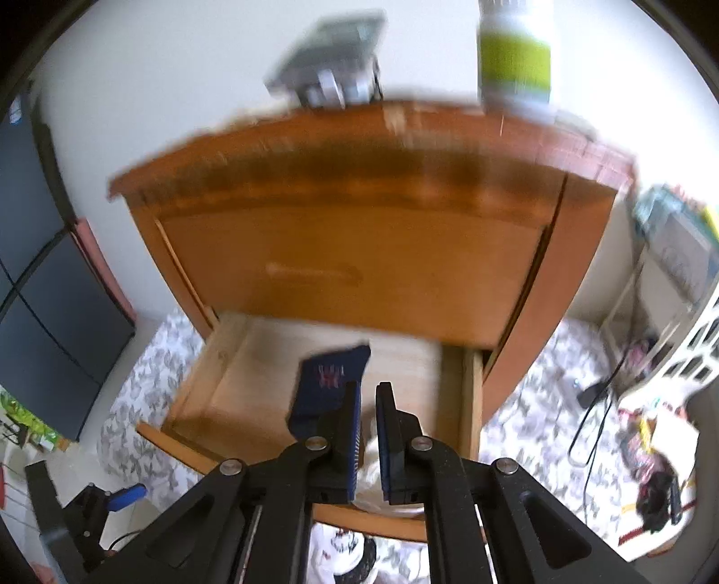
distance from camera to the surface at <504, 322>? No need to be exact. 24 centimeters
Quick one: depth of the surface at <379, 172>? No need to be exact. 17 centimeters
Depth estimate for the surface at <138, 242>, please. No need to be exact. 80 centimeters
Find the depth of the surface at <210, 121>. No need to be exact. 52 centimeters
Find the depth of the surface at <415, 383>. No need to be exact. 36 centimeters
